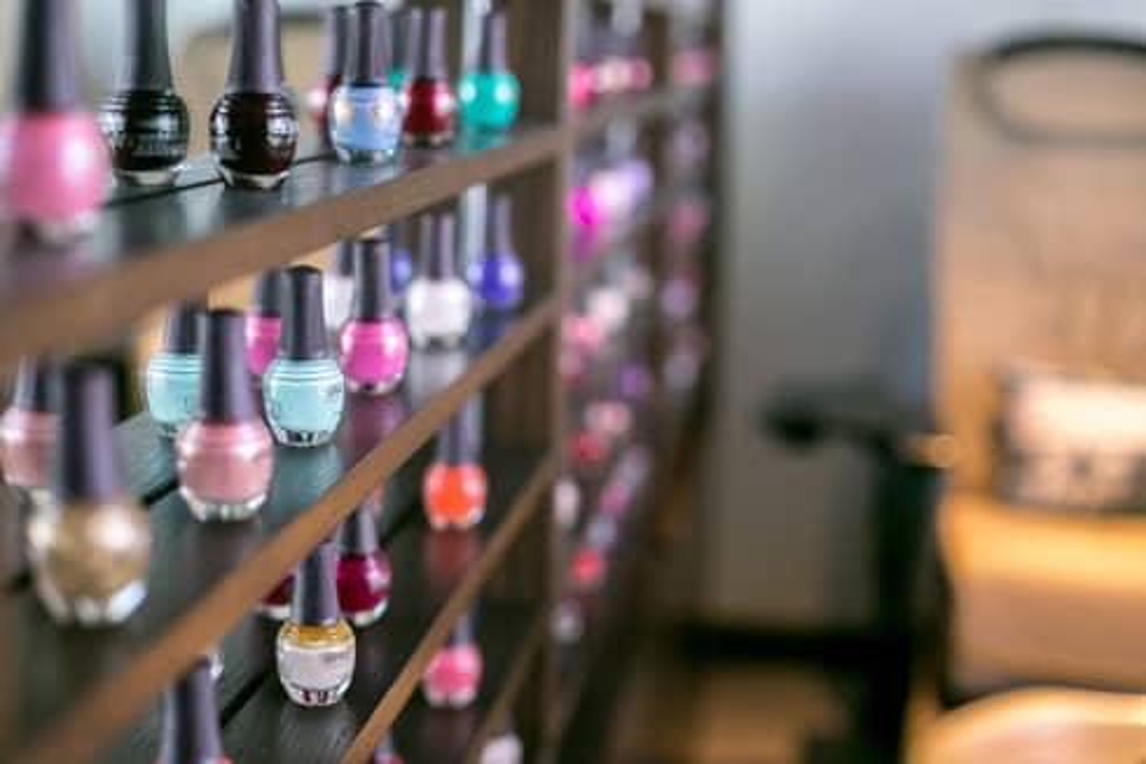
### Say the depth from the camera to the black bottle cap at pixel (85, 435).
33.2 inches or so.

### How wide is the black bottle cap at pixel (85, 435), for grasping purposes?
Roughly 0.7 inches.

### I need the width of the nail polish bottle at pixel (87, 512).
Looks like 1.5 inches.

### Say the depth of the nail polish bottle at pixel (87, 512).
About 33.5 inches.

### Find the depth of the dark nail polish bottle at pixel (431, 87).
Its depth is about 49.4 inches.

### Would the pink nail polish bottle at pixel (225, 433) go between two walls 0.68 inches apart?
nope

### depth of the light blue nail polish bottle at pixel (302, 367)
It's 42.6 inches away.

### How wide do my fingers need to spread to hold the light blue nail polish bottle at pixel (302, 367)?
Roughly 1.2 inches.

